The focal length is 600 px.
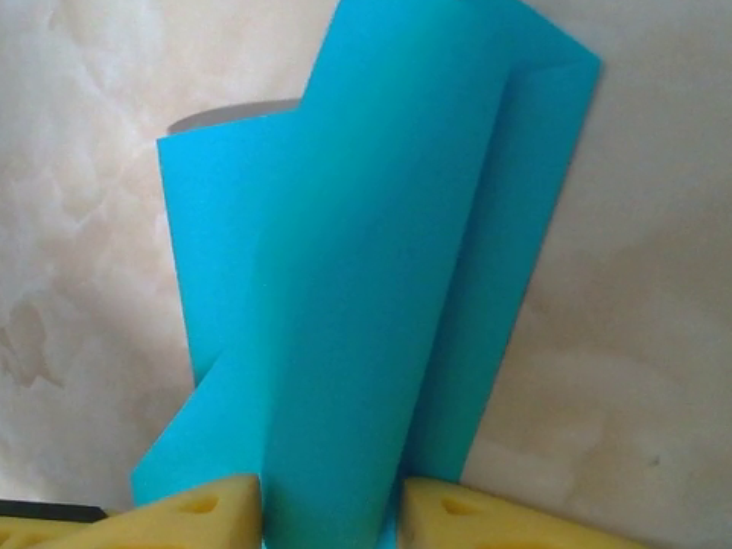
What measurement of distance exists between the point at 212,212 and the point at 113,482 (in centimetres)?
9.7

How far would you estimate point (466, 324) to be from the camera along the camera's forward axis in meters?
0.077

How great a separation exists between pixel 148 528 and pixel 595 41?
0.248 ft

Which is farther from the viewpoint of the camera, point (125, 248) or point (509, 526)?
point (125, 248)

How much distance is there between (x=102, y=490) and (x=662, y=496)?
0.486 feet

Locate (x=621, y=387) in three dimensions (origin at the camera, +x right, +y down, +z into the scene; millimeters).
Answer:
(29, 13, 69)

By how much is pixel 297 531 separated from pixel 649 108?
73mm

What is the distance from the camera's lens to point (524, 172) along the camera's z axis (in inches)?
2.73

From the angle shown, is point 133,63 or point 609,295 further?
point 133,63

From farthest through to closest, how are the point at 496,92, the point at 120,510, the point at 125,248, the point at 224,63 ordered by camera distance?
1. the point at 120,510
2. the point at 125,248
3. the point at 224,63
4. the point at 496,92

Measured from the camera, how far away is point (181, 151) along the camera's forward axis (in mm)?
107

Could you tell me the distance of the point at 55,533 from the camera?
0.412 feet

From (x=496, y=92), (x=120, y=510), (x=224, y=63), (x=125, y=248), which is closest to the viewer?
(x=496, y=92)

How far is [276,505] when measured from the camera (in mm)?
89

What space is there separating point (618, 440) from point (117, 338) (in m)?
0.113

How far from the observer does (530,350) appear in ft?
0.248

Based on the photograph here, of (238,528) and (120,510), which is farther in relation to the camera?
(120,510)

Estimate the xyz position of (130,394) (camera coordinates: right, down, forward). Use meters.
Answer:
(-0.057, 0.029, 0.142)

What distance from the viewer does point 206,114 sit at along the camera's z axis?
0.104m

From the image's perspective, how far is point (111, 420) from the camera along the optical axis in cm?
15.1

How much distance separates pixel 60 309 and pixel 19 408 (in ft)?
0.197

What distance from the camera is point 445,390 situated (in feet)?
0.265

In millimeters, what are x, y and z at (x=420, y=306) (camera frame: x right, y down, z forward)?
(7, 4, 74)
